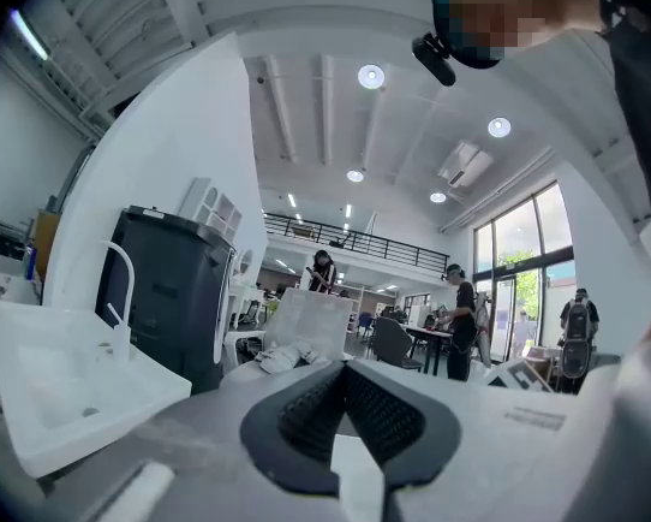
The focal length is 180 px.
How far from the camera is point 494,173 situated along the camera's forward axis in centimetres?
374.3

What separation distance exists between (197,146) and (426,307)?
24.359ft

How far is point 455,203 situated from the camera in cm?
576.2

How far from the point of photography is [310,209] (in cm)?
822.0

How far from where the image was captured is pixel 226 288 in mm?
1055

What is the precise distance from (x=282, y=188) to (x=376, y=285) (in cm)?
559.9

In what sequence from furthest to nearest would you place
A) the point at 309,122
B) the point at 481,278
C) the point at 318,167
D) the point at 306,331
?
the point at 318,167, the point at 309,122, the point at 481,278, the point at 306,331

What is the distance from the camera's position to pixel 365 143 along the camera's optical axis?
5.388 meters

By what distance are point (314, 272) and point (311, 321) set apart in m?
1.478

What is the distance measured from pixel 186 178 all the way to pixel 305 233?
515.5 cm

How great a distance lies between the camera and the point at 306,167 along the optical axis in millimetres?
7045

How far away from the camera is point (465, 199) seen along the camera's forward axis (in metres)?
5.043

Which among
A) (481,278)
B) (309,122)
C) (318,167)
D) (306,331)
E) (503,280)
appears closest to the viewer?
(306,331)

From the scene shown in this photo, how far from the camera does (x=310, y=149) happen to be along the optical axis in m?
6.458

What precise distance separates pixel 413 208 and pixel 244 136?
20.793ft

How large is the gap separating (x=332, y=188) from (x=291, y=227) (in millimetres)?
2263

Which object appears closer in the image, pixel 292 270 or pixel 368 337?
pixel 368 337

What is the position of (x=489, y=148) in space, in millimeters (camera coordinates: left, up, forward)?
(-4506, 3265, 3467)

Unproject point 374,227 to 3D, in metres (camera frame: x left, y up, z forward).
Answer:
(-1.852, 1.281, 6.714)

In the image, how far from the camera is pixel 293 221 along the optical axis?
6.956 m

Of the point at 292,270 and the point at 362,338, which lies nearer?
the point at 362,338

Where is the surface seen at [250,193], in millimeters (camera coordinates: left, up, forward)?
(1438, 1296, 3255)

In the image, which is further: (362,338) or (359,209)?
(359,209)
